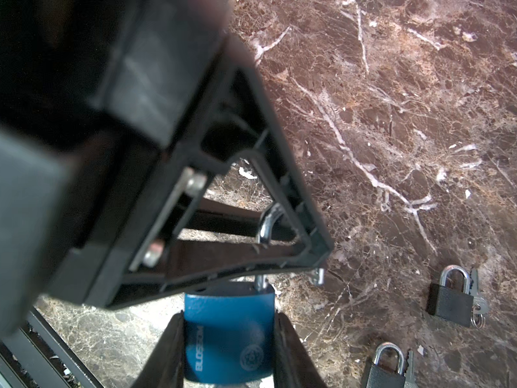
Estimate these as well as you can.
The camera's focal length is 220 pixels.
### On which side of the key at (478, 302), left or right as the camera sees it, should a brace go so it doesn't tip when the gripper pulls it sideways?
left

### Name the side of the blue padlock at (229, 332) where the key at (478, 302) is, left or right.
right

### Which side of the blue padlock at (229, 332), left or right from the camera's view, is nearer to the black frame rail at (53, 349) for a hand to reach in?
left

